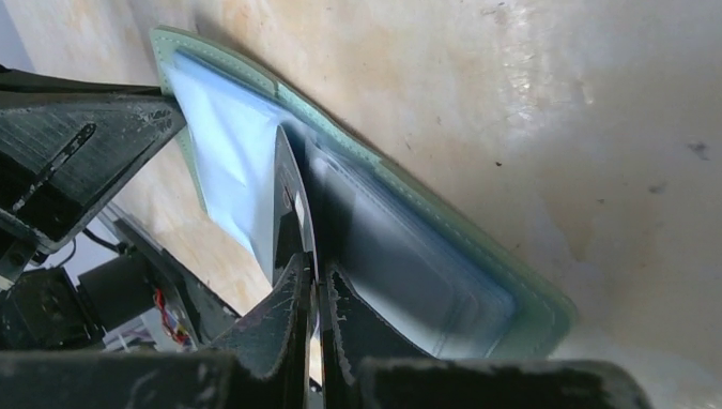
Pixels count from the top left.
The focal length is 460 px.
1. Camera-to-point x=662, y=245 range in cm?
7.9 cm
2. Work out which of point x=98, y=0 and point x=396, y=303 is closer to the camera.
Point x=396, y=303
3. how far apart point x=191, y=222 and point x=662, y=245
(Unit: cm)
26.7 cm
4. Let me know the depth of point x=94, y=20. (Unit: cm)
26.7 cm
